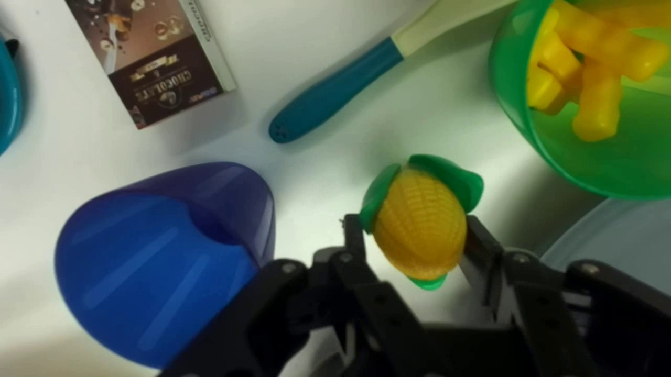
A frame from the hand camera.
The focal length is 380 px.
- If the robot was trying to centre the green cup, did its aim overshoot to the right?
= no
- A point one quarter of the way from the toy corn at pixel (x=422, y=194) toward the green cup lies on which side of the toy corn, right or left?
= right
